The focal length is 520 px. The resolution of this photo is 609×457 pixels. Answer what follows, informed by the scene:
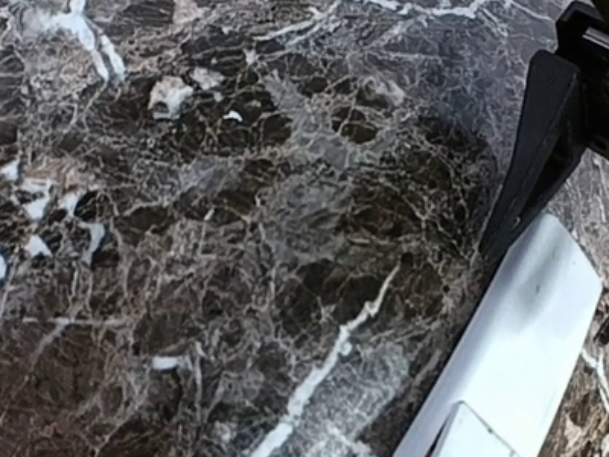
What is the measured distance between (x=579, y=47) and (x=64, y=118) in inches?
7.25

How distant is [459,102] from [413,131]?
3.6 cm

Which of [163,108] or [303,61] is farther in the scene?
[303,61]

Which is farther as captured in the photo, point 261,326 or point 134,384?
point 261,326

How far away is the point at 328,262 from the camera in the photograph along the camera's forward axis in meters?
0.174

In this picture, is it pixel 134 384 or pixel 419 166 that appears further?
pixel 419 166

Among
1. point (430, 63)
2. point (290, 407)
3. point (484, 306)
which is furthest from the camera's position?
point (430, 63)

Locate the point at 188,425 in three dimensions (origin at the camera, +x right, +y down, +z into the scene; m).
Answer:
(-0.034, 0.056, 0.140)

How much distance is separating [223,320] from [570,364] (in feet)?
0.469

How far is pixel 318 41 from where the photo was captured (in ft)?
0.641

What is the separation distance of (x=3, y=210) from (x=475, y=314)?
0.166 metres

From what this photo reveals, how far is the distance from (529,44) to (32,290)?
27.4 centimetres

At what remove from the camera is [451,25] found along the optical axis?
0.778 feet

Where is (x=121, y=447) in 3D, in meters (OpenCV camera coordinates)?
(-0.051, 0.060, 0.130)

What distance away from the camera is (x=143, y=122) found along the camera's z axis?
15.5 cm

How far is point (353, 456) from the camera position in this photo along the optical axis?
160 millimetres

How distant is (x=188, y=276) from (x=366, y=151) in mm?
82

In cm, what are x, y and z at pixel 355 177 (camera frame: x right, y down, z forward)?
(1.8, -1.8, 18.8)

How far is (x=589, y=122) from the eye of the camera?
0.621 feet

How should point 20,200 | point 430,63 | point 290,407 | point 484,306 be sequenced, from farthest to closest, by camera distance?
point 430,63 → point 484,306 → point 290,407 → point 20,200

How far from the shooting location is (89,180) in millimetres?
144

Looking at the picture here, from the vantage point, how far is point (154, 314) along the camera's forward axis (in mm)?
144

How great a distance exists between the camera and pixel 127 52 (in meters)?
0.157
